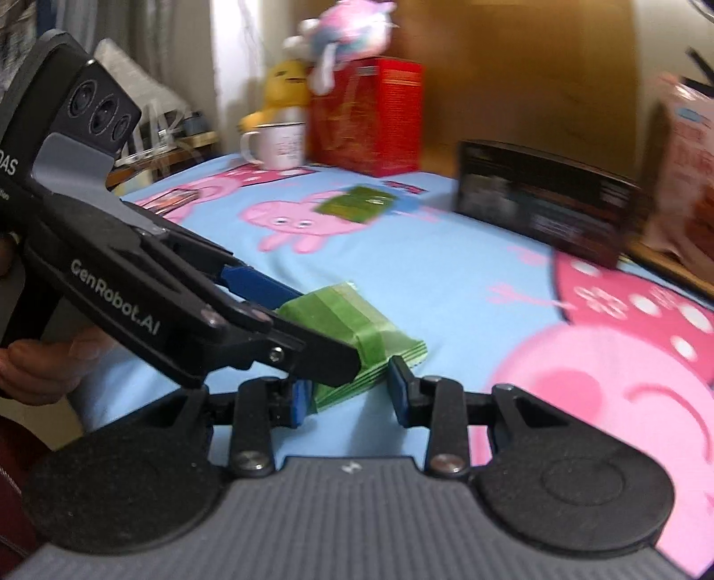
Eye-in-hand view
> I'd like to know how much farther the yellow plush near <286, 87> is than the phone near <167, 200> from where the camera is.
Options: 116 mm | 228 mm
116 mm
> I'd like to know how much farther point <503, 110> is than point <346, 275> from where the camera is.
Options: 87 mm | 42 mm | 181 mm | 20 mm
181 mm
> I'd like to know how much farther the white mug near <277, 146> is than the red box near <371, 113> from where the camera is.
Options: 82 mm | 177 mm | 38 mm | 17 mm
82 mm
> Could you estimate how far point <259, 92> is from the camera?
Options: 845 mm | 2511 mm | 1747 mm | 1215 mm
845 mm
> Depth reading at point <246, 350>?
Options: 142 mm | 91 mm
91 mm
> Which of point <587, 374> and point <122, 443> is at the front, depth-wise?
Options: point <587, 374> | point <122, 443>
point <122, 443>
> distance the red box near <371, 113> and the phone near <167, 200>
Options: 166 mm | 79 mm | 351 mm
351 mm
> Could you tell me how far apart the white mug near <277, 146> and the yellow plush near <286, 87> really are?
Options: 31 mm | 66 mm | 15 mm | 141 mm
141 mm
